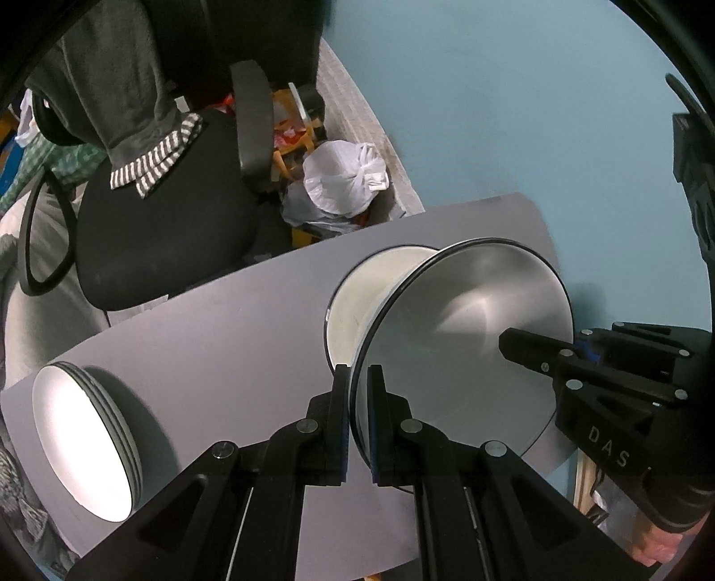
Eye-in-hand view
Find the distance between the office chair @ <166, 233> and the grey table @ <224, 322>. Estimated: 33.4 centimetres.
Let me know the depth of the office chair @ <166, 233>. Estimated at 39.8 centimetres.
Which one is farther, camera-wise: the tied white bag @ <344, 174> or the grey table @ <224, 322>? The farther one is the tied white bag.
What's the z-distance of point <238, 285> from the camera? 21.1 centimetres from the camera.
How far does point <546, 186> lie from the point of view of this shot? It's roughly 24.2 centimetres from the lens.
